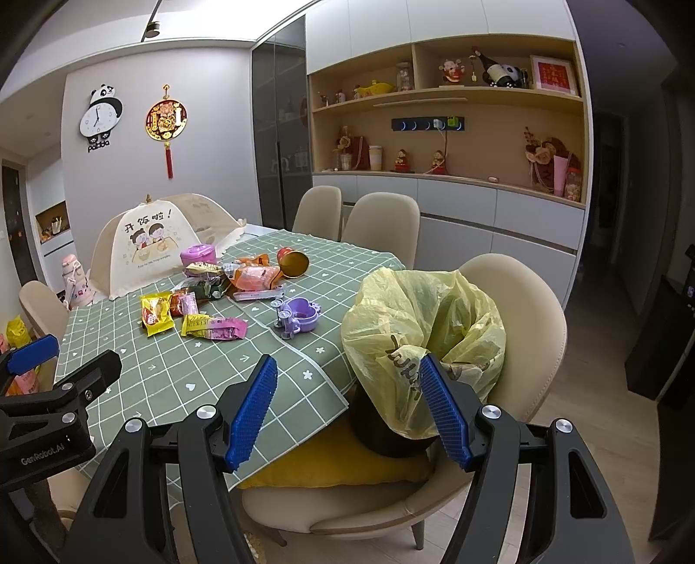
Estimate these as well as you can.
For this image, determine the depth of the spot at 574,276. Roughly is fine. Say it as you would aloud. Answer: Eight hundred forty-three millimetres
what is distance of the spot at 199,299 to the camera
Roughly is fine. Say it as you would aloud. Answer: Five hundred forty-two millimetres
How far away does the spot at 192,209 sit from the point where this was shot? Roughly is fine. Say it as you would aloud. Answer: Nine hundred twenty-three millimetres
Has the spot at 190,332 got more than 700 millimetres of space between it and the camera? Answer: No
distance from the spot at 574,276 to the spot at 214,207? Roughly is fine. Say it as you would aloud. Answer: One thousand five hundred sixty-one millimetres
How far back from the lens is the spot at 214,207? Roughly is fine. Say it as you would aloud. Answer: Nine hundred eighty-nine millimetres
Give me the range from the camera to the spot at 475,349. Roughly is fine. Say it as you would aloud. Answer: Three hundred forty-six millimetres
